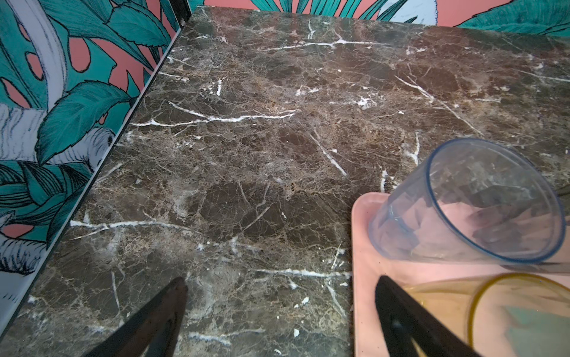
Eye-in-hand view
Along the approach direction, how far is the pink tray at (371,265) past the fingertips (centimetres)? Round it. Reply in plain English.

Projected onto the approach axis, the distance from the fingertips to the pink tray comes to 11 centimetres.

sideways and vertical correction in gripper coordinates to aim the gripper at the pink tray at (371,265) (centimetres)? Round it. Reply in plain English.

In the gripper's own frame, pointing the fingers straight at the pink tray at (371,265) calls for a shift of 11 centimetres right and 12 centimetres down.

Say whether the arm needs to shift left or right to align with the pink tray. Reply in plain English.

To center on the pink tray, the arm must translate right.

